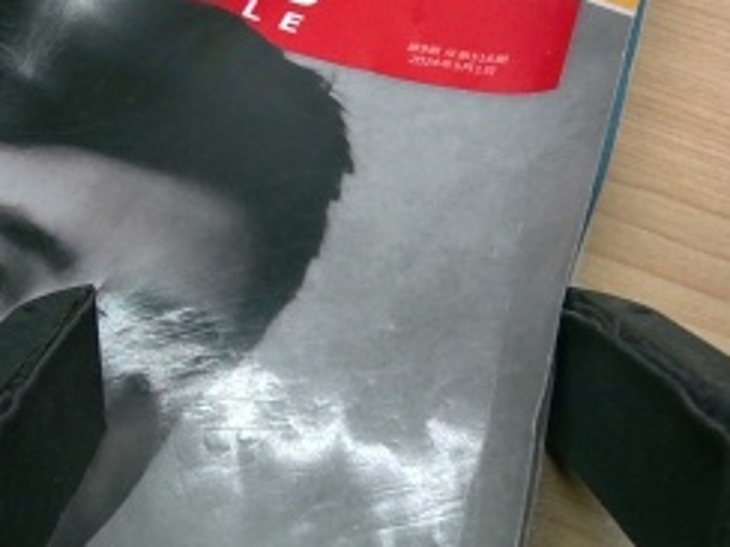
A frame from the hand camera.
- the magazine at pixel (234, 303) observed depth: 9.3 centimetres
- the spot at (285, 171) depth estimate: 10.3 centimetres
